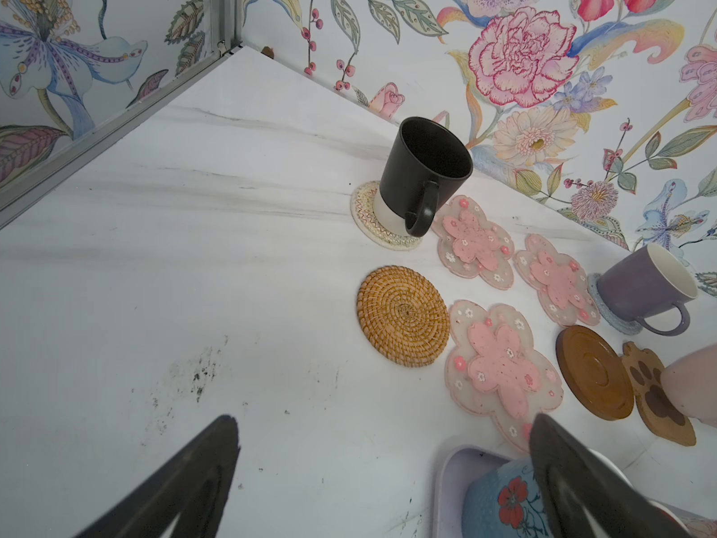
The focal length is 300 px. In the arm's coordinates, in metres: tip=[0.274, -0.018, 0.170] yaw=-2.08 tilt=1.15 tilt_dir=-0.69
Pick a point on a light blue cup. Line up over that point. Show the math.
Light blue cup: at (503, 503)
Going straight down, the gripper lands at: (296, 476)
Error right in the picture ≈ 0.123 m
Error up in the picture ≈ -0.016 m
Picture right, in the arm's axes = (cos(yaw), sin(yaw)) = (cos(-2.08), sin(-2.08)) = (-0.487, -0.873)
Picture up, in the arm's axes = (-sin(yaw), cos(yaw)) = (0.873, -0.487)
Move = error right * picture right + error up * picture up = 0.123 * (-0.487, -0.873) + (-0.016) * (0.873, -0.487) = (-0.074, -0.100) m
Target = tip + move = (0.274, -0.018) + (-0.074, -0.100) = (0.200, -0.118) m
Distance to move = sqrt((-0.074)^2 + (-0.100)^2) = 0.124 m
Already lined up (within 0.02 m)? 0.124 >= 0.02, so no
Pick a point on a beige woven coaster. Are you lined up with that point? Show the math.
Beige woven coaster: at (402, 307)
Going straight down, the gripper lands at: (296, 476)
Error right in the picture ≈ 0.086 m
Error up in the picture ≈ 0.141 m
Picture right, in the arm's axes = (cos(yaw), sin(yaw)) = (cos(-2.08), sin(-2.08)) = (-0.487, -0.873)
Picture up, in the arm's axes = (-sin(yaw), cos(yaw)) = (0.873, -0.487)
Move = error right * picture right + error up * picture up = 0.086 * (-0.487, -0.873) + 0.141 * (0.873, -0.487) = (0.081, -0.144) m
Target = tip + move = (0.274, -0.018) + (0.081, -0.144) = (0.355, -0.162) m
Distance to move = sqrt(0.081^2 + (-0.144)^2) = 0.165 m
Lined up (within 0.02 m)? 0.165 >= 0.02, so no
